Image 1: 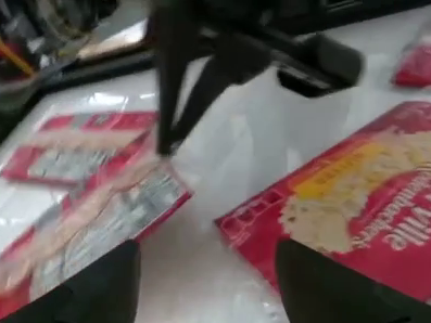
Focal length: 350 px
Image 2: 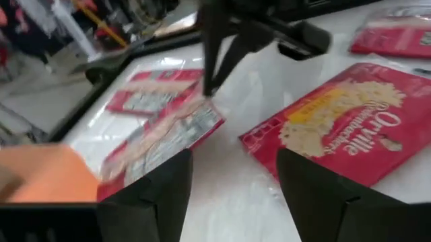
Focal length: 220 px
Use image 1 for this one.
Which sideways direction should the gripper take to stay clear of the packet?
left
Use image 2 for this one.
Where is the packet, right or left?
right
